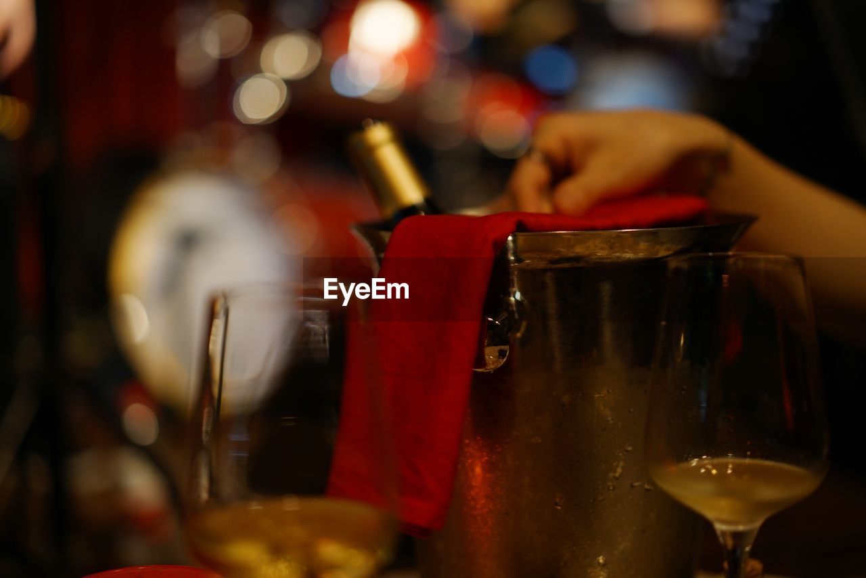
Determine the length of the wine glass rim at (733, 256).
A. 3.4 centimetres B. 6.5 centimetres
B. 6.5 centimetres
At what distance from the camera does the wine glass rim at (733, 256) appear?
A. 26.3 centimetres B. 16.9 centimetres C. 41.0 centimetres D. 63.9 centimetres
D. 63.9 centimetres
